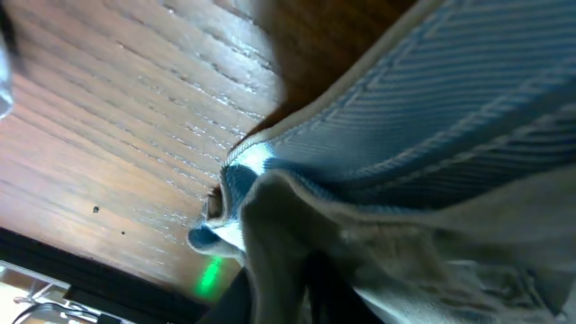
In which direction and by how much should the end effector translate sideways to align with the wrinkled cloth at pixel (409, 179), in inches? 0.9 inches to the right
